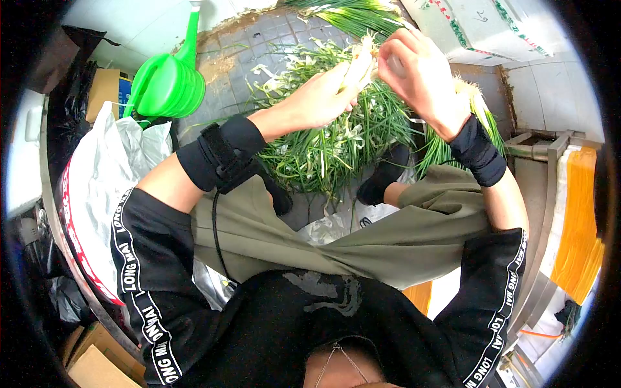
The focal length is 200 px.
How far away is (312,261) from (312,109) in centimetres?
29.8

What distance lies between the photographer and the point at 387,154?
696mm

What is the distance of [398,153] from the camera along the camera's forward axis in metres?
0.705

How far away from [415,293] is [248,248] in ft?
2.579

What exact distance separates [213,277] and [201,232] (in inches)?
15.72

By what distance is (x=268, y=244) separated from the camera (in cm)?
36.1

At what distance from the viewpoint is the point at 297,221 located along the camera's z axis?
0.797 metres

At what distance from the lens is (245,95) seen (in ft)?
2.182

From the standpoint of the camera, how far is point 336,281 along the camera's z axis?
0.379m

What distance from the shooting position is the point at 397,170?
0.750 metres

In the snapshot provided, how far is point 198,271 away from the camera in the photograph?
489mm

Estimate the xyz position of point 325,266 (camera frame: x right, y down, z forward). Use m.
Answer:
(0.037, 0.154, 0.397)

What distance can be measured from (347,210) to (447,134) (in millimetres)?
605

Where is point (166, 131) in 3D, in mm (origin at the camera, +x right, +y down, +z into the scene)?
(-496, -218, 539)

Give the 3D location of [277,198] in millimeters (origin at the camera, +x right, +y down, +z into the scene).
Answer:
(-122, 18, 776)

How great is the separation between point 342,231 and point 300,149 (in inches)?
11.99

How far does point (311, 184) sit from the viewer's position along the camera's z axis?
0.732 metres

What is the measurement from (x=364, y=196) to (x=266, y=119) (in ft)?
2.097
